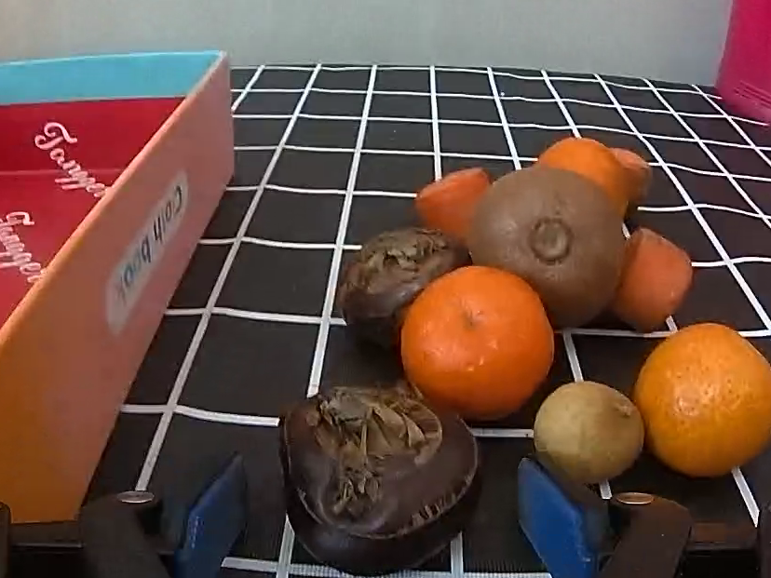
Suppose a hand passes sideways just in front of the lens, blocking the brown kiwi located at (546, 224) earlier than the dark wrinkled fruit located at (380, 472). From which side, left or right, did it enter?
right

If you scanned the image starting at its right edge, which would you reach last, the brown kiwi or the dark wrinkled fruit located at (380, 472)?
the dark wrinkled fruit

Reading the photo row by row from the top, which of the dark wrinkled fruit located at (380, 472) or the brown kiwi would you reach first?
the brown kiwi

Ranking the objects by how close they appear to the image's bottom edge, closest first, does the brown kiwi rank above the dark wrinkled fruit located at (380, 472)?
no

